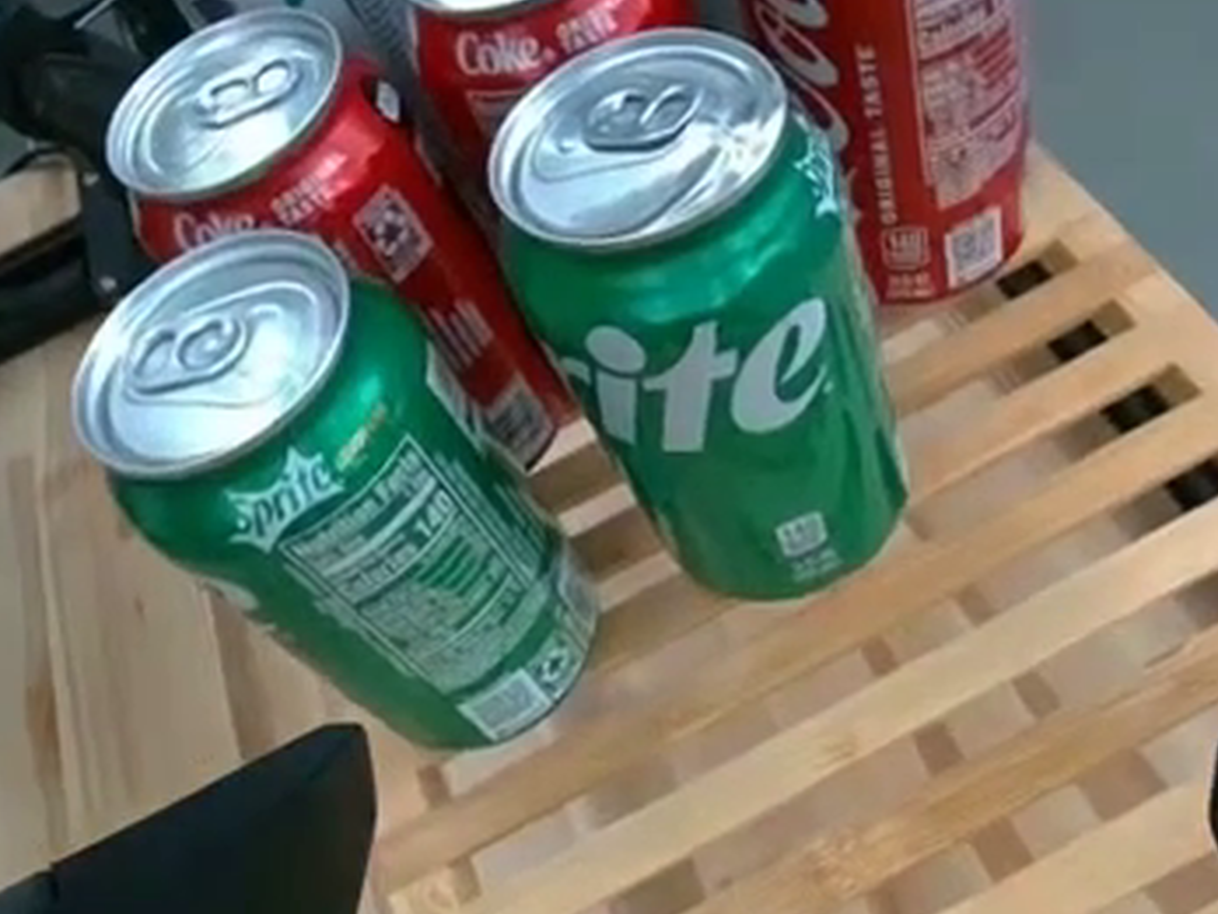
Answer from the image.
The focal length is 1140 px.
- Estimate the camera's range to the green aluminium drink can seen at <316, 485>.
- about 7.6 inches
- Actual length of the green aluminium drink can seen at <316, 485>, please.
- about 4.9 inches
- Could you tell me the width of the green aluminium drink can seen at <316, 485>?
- about 2.4 inches
